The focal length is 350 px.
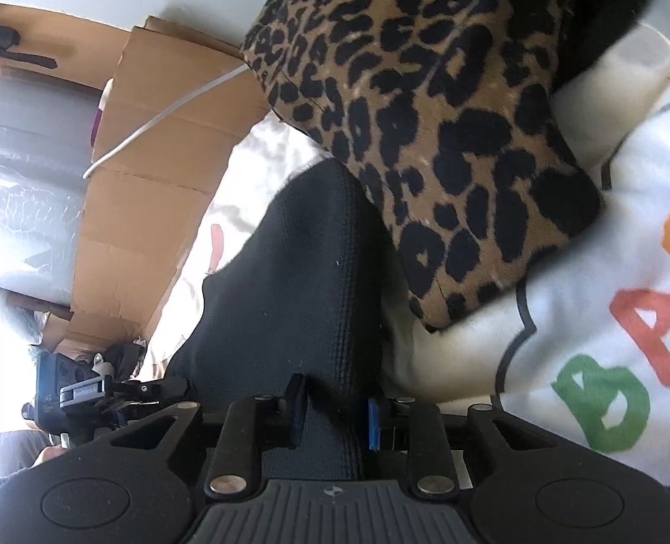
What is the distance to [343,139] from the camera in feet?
0.547

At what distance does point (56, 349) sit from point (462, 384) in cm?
110.8

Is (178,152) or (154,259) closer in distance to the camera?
(178,152)

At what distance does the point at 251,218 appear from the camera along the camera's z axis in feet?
1.166

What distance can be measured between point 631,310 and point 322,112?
0.165 meters

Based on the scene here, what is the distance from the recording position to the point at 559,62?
109mm

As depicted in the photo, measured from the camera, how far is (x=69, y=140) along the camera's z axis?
530mm

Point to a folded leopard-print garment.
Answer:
[434,144]

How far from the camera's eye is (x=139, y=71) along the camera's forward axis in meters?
0.325

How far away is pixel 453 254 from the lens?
0.127 m

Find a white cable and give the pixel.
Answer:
(163, 115)

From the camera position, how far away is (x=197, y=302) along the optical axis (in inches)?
17.51

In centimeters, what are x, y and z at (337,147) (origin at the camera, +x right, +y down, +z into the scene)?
(0.1, -6.4, 17.3)

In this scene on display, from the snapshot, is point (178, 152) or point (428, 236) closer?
point (428, 236)

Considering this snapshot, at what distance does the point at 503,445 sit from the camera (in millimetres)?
62

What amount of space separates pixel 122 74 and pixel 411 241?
1.335 ft

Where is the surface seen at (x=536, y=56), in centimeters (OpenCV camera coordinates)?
(7.3, -8.1, 9.6)

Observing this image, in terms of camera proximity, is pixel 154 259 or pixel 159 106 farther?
pixel 154 259

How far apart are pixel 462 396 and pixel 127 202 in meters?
0.568
